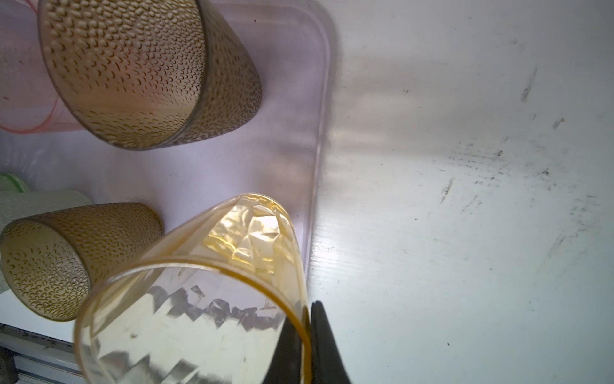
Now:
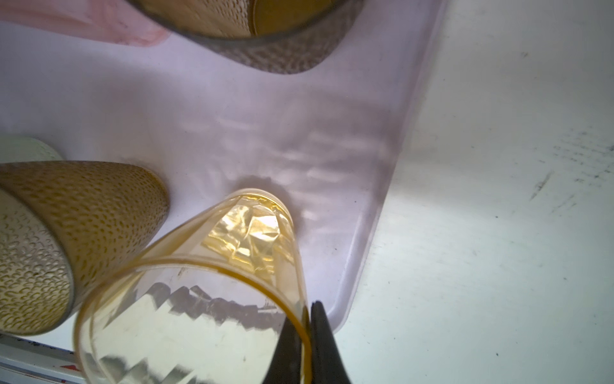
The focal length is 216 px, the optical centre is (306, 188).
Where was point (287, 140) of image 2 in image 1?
[241, 173]
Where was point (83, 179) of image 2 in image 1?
[98, 217]
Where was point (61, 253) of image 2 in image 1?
[83, 266]
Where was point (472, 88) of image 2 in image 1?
[370, 121]
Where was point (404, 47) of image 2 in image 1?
[311, 99]
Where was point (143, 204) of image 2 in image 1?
[140, 230]
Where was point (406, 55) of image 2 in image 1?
[314, 104]
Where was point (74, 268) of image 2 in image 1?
[90, 274]
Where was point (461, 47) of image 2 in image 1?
[354, 93]
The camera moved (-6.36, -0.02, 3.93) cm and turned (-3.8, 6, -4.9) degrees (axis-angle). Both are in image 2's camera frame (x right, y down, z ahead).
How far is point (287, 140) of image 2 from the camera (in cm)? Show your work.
Same point in image 1: (241, 173)
Lens distortion: small
Corrected for the turn = (241, 173) rotated by (3.8, -6, 4.9) degrees = (217, 151)
Parallax in x = 217 - 287 = -70 px
Pixels from centre = 217 - 306 = -89 px
Depth = (focal length * move right - pixels from centre * move ahead) / parallax = (216 * (-6.36) - (-89) * 3.93) / (-70) = (-1373.76 - (-349.77)) / (-70) = -1023.99 / (-70) = 14.6 cm
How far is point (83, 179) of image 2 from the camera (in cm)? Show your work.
Same point in image 1: (98, 217)
Lens distortion: small
Corrected for the turn = (98, 217) rotated by (3.8, -6, 4.9) degrees = (49, 184)
Parallax in x = 49 - 83 = -34 px
Pixels from centre = 49 - 306 = -257 px
Depth = (focal length * move right - pixels from centre * move ahead) / parallax = (216 * (-6.36) - (-257) * 3.93) / (-34) = (-1373.76 - (-1010.01)) / (-34) = -363.75 / (-34) = 10.7 cm
